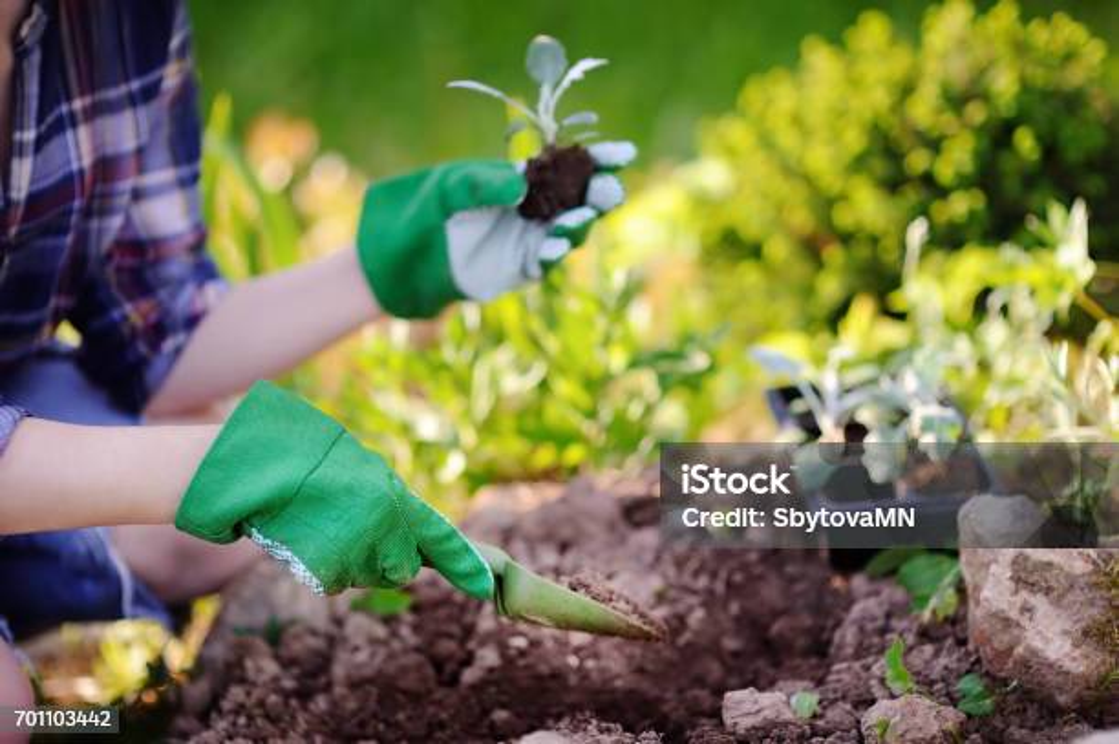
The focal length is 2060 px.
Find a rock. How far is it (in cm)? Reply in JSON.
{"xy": [1041, 618], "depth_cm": 142.0}
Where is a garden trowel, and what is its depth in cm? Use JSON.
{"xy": [556, 602], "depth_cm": 139.4}
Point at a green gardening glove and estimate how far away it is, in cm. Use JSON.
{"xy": [319, 503], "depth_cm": 135.9}
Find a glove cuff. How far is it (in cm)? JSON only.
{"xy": [255, 463], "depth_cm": 136.1}
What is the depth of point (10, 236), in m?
1.585
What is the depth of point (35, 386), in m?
1.727
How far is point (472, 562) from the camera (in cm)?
138.2
